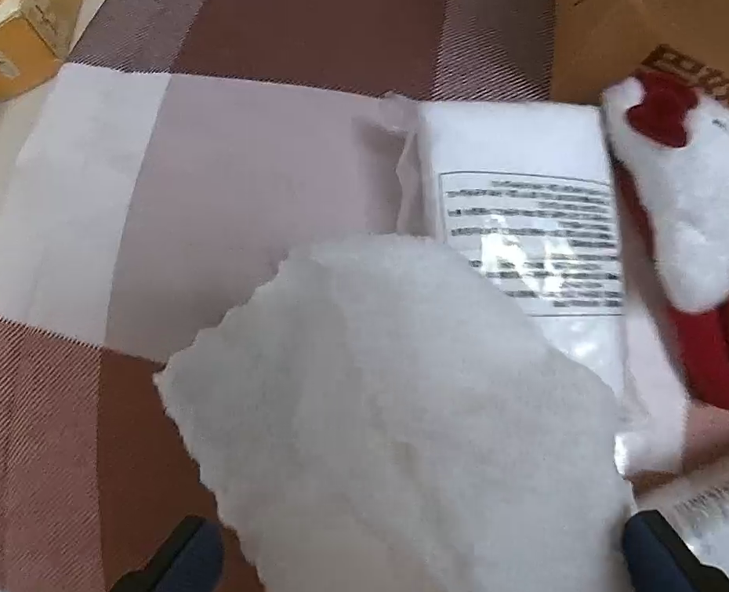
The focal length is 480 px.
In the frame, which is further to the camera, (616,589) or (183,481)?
(183,481)

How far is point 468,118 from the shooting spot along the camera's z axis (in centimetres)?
14.3

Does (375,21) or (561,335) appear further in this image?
(375,21)

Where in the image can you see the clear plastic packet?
(531,230)

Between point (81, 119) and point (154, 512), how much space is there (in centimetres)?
15.8

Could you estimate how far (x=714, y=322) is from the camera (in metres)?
0.13

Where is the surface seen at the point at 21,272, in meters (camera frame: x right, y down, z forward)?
(-0.137, -0.016, 0.156)

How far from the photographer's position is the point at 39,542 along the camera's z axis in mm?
134

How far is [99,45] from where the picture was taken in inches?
7.04

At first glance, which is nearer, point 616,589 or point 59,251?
point 616,589

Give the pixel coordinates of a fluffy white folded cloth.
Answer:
(428, 520)

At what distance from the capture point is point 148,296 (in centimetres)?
15.5

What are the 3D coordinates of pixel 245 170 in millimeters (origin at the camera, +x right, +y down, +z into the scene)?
(-43, -45, 165)

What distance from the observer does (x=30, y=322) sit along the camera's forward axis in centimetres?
15.2

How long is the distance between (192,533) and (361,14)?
0.643 feet

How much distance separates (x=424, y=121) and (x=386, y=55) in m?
0.05

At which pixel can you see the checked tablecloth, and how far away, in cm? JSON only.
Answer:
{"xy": [248, 26], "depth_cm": 17.9}

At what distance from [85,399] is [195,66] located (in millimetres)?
134

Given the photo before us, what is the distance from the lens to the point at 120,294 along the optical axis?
15.5cm

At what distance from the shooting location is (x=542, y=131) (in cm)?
14.1
